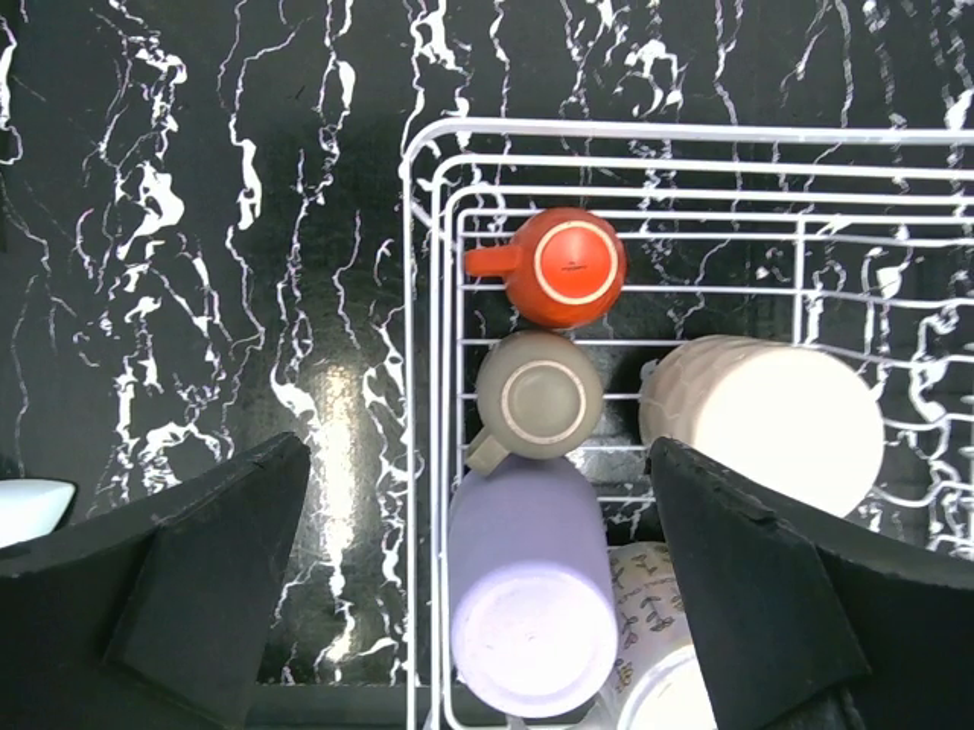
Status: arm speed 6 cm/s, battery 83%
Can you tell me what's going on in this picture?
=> Two dark gripper fingers reach over a white wire rack holding several cups and mugs on a black marble-patterned surface.
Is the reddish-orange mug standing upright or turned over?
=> It is turned over, with its base facing up.
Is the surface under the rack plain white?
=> No, it is black with white marble-like veins.
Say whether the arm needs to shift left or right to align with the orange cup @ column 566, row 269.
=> right
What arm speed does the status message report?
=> 6 cm/s
